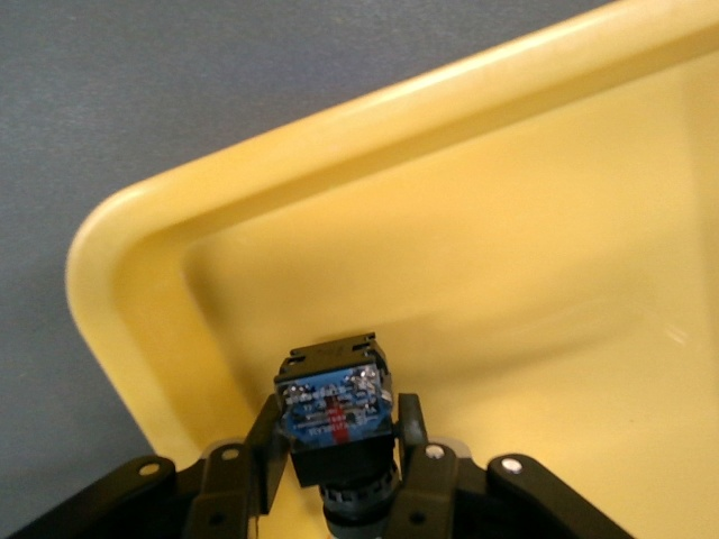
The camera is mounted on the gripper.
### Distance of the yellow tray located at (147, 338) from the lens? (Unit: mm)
Roughly 142 millimeters.

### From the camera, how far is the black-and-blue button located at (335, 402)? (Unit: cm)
It's roughly 13.4 centimeters from the lens.

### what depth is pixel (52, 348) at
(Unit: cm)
It's about 17.3 centimeters away.

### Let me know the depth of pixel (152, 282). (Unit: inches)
About 5.7 inches.

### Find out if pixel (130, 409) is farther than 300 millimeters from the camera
no

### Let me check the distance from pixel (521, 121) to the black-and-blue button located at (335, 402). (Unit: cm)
Close to 11.2 centimeters.

